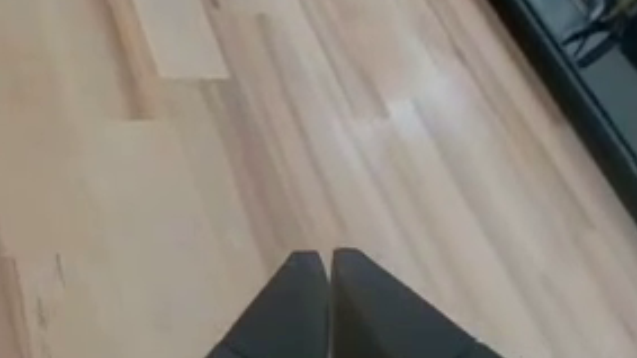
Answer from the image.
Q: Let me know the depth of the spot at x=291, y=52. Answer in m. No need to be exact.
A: 0.43 m
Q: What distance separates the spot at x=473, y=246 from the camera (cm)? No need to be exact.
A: 41 cm
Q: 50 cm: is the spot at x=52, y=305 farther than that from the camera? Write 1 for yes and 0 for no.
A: 0
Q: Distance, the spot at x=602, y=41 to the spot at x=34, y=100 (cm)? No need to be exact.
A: 242 cm
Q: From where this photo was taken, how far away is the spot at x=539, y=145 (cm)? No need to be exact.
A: 49 cm
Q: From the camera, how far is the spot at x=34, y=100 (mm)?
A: 327 mm
